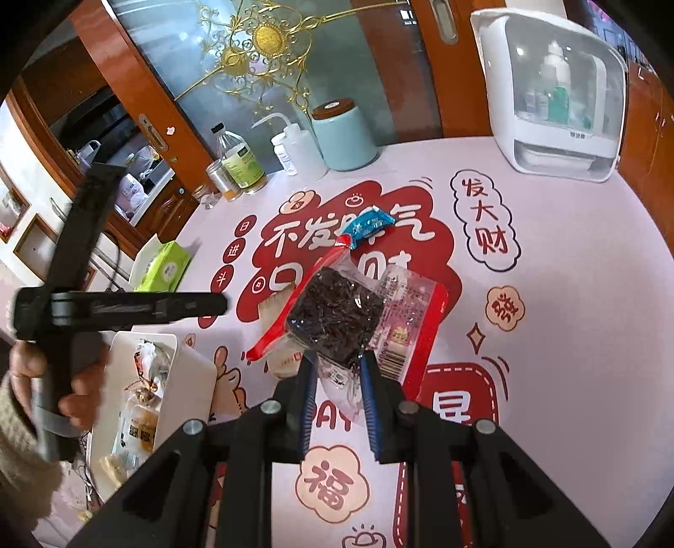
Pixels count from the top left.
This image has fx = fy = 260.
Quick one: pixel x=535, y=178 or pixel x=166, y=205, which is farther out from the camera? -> pixel x=166, y=205
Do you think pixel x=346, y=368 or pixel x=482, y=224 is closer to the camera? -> pixel x=346, y=368
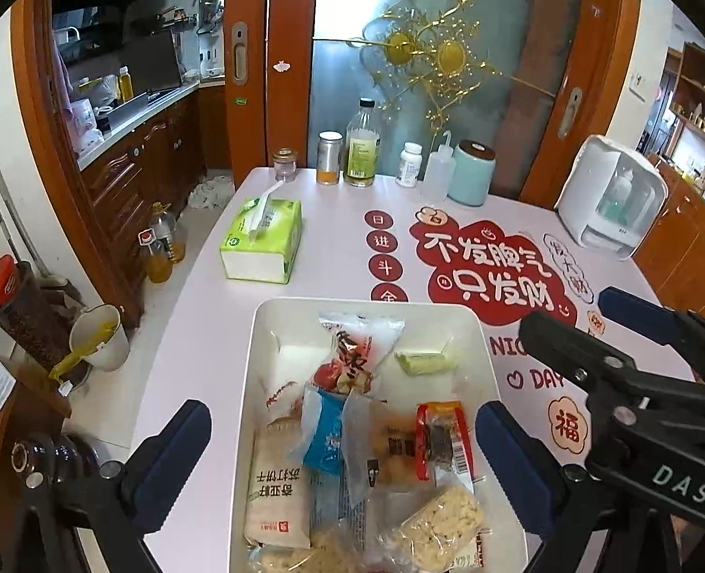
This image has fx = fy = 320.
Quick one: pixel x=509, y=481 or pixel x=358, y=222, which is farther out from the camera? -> pixel x=358, y=222
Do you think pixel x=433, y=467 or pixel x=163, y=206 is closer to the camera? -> pixel x=433, y=467
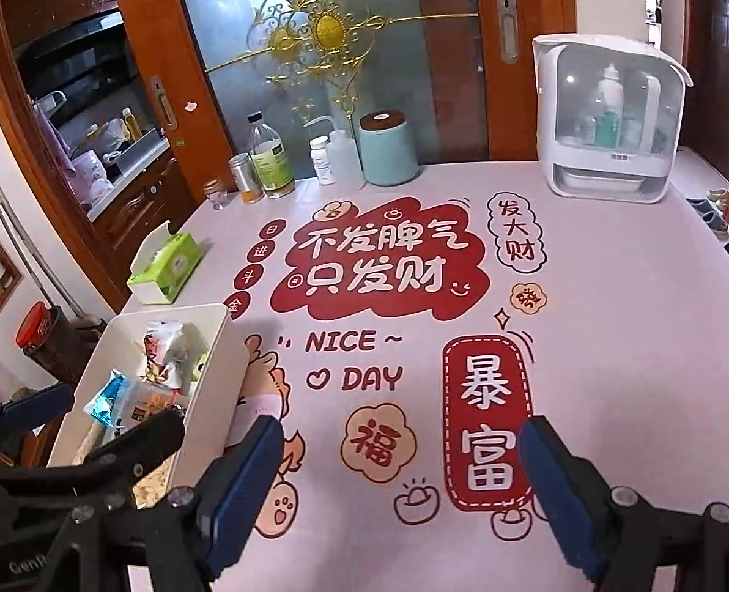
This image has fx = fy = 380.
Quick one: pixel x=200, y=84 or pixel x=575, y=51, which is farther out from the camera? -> pixel x=200, y=84
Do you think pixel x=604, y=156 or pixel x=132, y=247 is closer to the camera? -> pixel x=604, y=156
